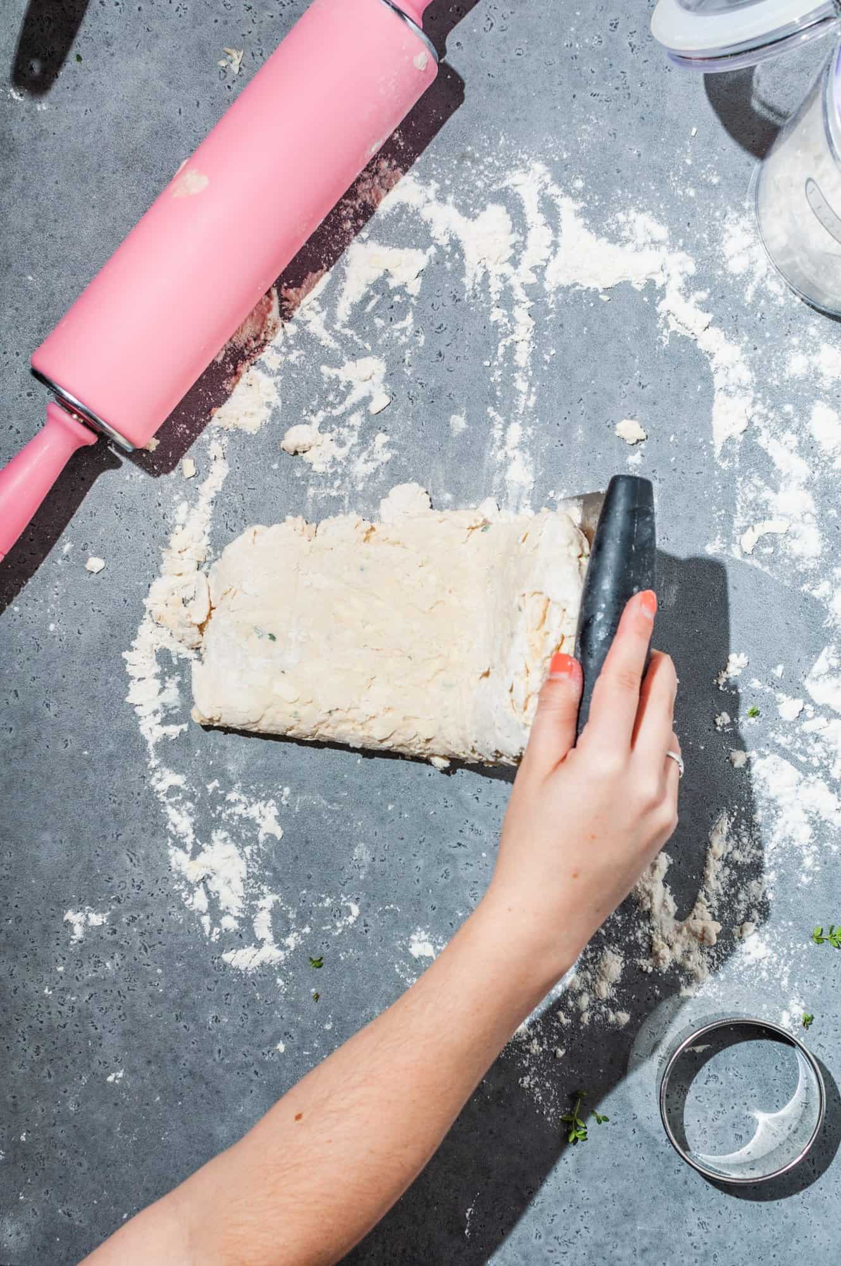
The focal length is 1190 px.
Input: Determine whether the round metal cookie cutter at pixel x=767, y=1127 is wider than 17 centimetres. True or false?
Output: False.
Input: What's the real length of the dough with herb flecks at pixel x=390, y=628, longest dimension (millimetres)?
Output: That's around 164 millimetres.
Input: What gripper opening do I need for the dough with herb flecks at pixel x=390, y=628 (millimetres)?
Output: It measures about 109 millimetres.
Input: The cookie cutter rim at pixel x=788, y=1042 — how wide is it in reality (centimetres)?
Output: Approximately 7.5 centimetres.
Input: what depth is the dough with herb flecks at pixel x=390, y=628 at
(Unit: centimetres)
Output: I'd estimate 51.4 centimetres.
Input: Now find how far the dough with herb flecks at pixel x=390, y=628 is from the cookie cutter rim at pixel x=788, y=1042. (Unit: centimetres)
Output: About 25.7 centimetres, straight-line.
